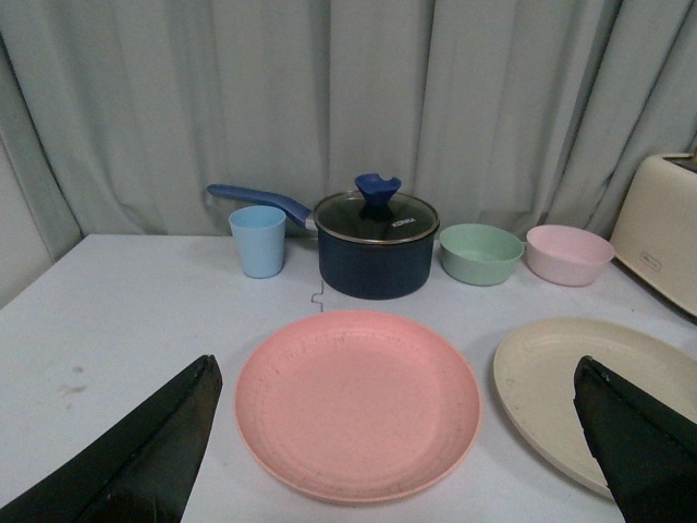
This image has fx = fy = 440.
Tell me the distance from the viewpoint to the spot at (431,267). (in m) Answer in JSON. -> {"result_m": 0.657}
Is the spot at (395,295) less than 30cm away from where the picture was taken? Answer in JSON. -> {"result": false}
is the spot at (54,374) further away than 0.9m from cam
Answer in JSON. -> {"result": false}
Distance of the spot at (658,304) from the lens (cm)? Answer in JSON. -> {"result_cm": 58.3}
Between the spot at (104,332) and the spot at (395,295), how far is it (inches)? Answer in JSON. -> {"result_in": 14.2}
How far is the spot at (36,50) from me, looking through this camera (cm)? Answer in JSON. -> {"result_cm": 53.5}
